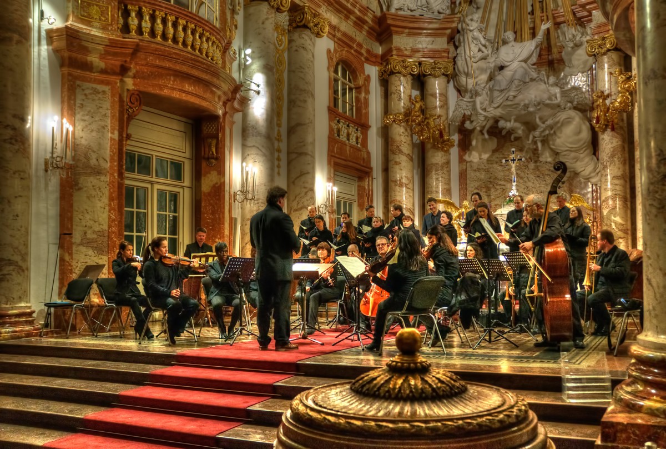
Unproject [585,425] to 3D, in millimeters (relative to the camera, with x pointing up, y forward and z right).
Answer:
(-1477, 4641, 1851)

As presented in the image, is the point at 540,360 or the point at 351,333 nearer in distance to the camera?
the point at 540,360

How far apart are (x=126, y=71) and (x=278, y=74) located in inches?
173

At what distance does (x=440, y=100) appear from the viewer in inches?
698

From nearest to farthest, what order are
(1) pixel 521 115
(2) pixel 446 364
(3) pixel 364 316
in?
(2) pixel 446 364, (3) pixel 364 316, (1) pixel 521 115

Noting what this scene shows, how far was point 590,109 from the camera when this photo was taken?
16.5m

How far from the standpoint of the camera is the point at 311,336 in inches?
341

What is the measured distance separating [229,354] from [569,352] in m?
3.59

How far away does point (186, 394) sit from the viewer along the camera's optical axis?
19.8 ft

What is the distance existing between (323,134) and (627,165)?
7252 mm

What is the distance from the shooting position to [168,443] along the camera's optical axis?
5211 mm

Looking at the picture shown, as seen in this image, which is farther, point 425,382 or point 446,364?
point 446,364

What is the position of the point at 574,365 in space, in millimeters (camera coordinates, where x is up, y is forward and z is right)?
(-1220, 5461, 2083)

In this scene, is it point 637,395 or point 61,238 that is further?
point 61,238

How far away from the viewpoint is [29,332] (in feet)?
28.6

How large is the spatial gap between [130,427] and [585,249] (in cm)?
635

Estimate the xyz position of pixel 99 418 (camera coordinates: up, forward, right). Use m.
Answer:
(-1.73, 5.65, -2.09)

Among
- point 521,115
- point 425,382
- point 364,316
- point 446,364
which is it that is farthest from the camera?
point 521,115

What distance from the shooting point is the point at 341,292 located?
8.98 metres

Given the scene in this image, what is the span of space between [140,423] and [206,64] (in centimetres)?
734

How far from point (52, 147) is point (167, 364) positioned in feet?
14.3

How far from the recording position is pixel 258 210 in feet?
42.7

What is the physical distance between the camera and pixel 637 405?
4.04 m
